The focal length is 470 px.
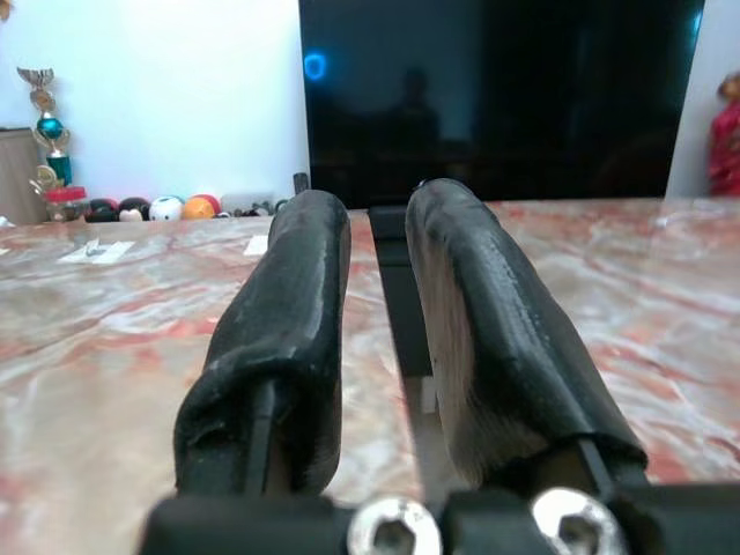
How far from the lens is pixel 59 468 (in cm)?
28.4

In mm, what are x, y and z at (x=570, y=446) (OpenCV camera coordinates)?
(30, 26, 68)

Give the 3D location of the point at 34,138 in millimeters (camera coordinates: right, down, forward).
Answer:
(-855, -338, 1184)

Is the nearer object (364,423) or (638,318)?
(364,423)

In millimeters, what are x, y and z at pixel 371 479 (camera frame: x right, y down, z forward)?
(2, 119, 263)

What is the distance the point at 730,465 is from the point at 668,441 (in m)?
0.029

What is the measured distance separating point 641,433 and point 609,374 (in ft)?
0.211

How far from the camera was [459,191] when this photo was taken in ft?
0.307

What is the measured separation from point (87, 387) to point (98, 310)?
18.3 centimetres

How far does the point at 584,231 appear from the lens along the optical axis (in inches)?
27.91

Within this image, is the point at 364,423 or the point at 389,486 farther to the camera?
the point at 364,423

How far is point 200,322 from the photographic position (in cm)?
47.8

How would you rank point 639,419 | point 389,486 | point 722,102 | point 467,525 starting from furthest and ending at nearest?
point 722,102, point 639,419, point 389,486, point 467,525

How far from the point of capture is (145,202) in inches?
47.53

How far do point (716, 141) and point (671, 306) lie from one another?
3.335 feet

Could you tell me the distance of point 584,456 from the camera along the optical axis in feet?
0.217

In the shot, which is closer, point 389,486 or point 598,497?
point 598,497

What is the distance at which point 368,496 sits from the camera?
25.3 centimetres

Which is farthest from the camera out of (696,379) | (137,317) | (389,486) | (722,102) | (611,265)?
(722,102)

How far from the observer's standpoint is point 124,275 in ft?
2.138

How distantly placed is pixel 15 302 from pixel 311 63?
793mm

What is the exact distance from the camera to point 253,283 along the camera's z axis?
7.7 centimetres

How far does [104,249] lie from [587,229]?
0.843 metres
